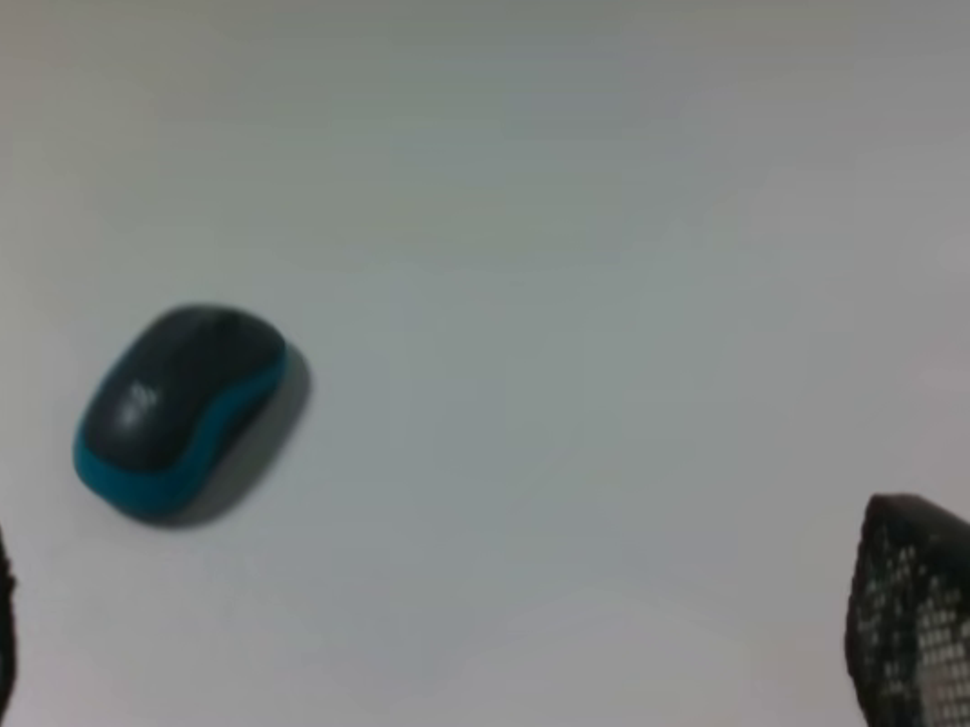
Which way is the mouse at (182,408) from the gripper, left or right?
The answer is left.
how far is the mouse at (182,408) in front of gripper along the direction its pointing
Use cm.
25.9cm.
